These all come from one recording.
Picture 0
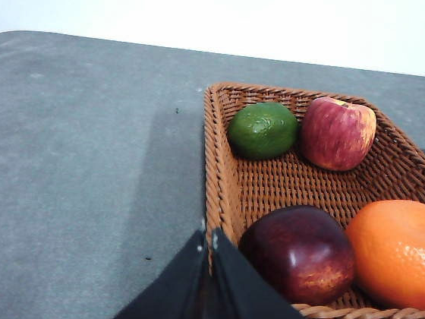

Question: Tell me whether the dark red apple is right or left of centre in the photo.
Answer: Right.

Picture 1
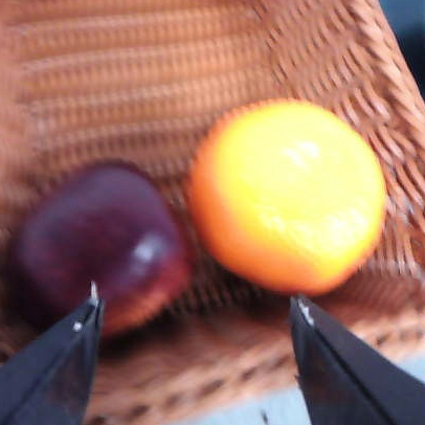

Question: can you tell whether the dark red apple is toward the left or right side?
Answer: Left.

